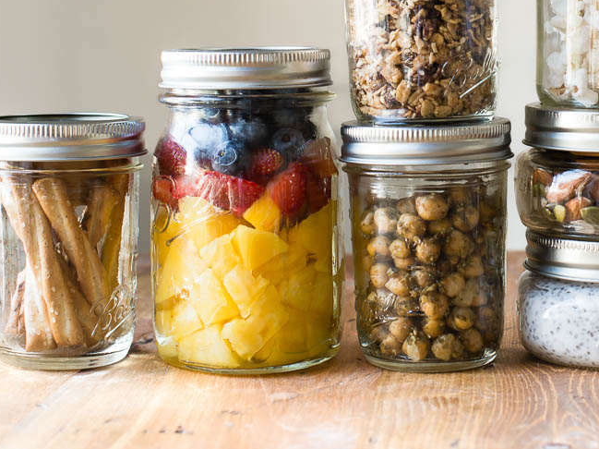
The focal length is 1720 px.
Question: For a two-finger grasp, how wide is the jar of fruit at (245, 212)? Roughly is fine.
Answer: 8 centimeters wide.

